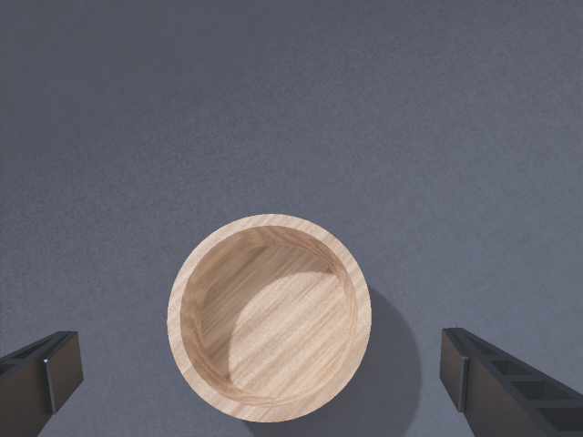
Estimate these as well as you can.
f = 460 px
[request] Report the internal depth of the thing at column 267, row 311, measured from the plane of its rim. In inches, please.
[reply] 0.8 inches
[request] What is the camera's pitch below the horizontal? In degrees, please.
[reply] 72 degrees
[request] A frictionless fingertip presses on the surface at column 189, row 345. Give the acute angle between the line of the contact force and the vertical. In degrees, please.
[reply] 88 degrees
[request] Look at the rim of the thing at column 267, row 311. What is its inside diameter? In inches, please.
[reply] 2.2 inches
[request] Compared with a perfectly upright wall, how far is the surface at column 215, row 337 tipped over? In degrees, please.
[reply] 90 degrees
